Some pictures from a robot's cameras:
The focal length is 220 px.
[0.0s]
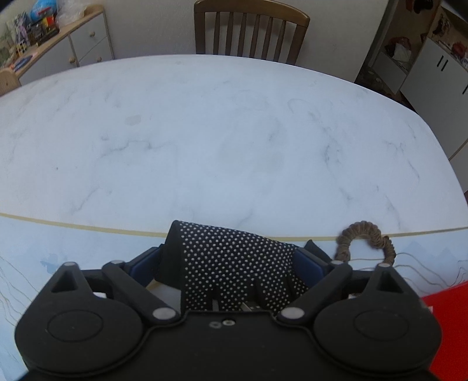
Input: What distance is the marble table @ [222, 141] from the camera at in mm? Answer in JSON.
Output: {"estimate_mm": 221}
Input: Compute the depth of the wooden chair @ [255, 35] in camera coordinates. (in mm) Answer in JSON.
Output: {"estimate_mm": 737}
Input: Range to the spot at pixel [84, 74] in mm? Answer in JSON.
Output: {"estimate_mm": 287}
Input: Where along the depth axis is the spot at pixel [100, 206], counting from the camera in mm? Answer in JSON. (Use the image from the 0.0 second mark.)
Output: {"estimate_mm": 175}
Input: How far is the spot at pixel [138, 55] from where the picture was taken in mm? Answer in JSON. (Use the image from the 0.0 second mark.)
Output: {"estimate_mm": 847}
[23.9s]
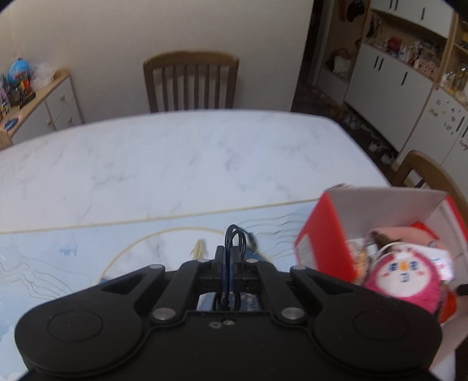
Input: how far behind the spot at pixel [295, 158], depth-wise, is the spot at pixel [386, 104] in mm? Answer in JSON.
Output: {"estimate_mm": 1183}
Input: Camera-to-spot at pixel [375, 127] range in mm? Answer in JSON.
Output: {"estimate_mm": 1842}
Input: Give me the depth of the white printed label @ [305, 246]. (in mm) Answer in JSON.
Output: {"estimate_mm": 252}
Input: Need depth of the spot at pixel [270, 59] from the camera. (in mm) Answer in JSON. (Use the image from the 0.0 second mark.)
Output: {"estimate_mm": 832}
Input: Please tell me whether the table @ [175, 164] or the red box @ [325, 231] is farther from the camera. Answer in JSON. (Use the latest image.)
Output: {"estimate": "table"}
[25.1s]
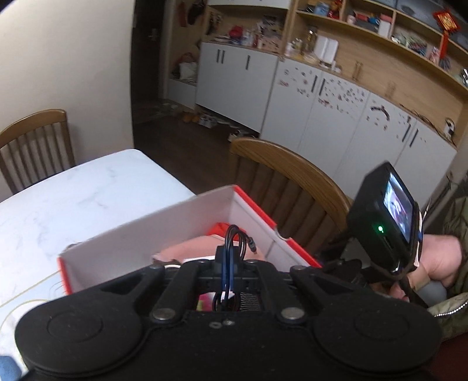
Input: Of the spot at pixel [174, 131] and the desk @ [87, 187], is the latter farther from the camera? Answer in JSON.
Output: {"estimate": false}
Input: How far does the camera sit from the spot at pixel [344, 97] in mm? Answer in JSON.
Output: {"estimate_mm": 1361}
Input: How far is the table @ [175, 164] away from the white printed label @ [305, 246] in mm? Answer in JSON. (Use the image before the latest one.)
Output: {"estimate_mm": 256}
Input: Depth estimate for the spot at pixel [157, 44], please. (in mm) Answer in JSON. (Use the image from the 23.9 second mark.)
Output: {"estimate_mm": 838}
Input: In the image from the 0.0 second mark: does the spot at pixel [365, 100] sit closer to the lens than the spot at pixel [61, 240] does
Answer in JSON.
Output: {"estimate": false}
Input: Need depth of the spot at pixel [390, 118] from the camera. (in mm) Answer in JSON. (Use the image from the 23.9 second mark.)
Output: {"estimate_mm": 1611}
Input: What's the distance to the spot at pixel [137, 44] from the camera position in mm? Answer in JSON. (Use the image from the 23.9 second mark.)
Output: {"estimate_mm": 803}
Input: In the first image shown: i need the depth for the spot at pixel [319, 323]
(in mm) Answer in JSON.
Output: {"estimate_mm": 52}
